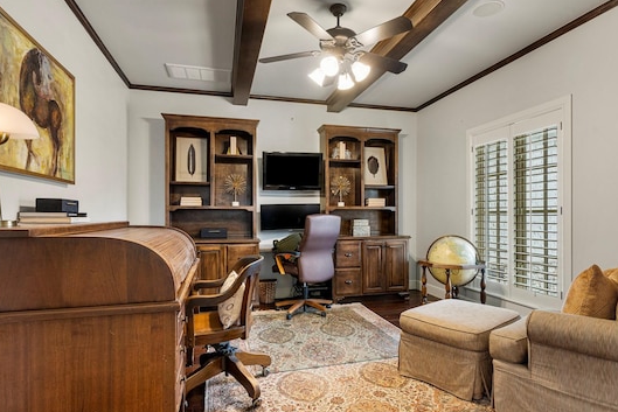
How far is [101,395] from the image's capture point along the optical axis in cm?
135

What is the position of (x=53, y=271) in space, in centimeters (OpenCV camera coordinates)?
(-97, 25, 130)

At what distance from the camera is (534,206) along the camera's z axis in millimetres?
3060

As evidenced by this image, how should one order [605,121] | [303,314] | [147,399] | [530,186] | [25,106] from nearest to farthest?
[147,399], [25,106], [605,121], [530,186], [303,314]

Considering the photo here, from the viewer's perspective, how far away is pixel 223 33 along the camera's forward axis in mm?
3024

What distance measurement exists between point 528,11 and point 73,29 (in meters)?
3.52

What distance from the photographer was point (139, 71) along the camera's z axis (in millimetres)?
3861

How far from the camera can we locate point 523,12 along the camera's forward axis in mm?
2595

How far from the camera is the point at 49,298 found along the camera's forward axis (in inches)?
51.2

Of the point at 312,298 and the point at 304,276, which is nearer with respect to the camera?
the point at 304,276

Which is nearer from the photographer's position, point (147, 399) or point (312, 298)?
point (147, 399)

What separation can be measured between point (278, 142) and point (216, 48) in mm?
1576

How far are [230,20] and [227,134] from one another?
6.03 feet

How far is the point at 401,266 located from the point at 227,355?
9.61 feet

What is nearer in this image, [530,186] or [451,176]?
[530,186]

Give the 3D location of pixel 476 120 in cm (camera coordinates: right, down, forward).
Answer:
(197, -100, 383)

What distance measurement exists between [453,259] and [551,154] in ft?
4.33

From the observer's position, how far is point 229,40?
315 cm

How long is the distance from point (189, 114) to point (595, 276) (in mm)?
4320

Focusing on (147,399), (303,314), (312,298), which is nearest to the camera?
(147,399)

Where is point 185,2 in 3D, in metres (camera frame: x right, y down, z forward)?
(-0.92, -1.52, 2.60)

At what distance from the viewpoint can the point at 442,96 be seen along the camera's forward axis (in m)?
4.43

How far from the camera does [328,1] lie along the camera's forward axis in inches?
100
